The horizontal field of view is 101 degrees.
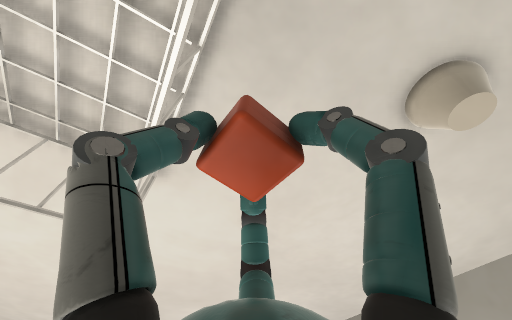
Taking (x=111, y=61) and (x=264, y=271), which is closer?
(x=264, y=271)

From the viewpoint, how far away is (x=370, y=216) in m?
0.062

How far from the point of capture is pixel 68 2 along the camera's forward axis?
260mm

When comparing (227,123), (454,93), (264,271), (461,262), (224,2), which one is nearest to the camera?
(227,123)

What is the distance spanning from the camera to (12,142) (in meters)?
0.386

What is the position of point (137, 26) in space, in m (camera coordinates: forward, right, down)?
(0.275, -0.154, -0.173)

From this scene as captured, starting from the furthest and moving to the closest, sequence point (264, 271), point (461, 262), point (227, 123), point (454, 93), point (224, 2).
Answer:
point (461, 262) > point (454, 93) > point (224, 2) > point (264, 271) > point (227, 123)

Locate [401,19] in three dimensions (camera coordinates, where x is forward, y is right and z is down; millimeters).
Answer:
(270, 185, -179)

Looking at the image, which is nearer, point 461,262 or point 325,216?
point 325,216

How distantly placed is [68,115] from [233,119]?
398 mm

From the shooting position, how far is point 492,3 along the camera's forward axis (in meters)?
0.260

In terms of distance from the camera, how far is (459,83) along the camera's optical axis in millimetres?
281

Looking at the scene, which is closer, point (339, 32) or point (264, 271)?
point (264, 271)

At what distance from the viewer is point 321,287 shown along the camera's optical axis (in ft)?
2.530

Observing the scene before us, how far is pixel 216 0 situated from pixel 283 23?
3.40 inches

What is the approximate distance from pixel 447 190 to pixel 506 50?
284 millimetres

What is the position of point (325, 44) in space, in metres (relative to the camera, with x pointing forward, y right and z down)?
(0.288, 0.094, -0.156)

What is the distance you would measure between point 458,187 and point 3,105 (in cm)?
86.1

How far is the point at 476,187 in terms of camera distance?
455 millimetres

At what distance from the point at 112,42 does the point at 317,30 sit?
0.263m

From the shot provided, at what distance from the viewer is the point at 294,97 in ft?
1.094

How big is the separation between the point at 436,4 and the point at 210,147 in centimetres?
34.3

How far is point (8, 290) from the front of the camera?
2.593 feet
